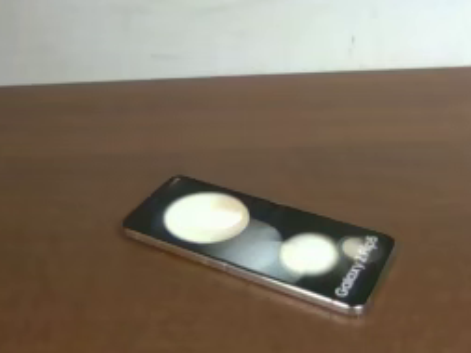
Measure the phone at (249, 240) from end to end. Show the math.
Actual size ≈ 16.7 cm
Opposite edges: (137, 208), (380, 278)
Apparent size = √((380 - 137)² + (278 - 208)²) = 253 px
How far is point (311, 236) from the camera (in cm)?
38.0
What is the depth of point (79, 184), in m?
0.463
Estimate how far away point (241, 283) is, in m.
0.360
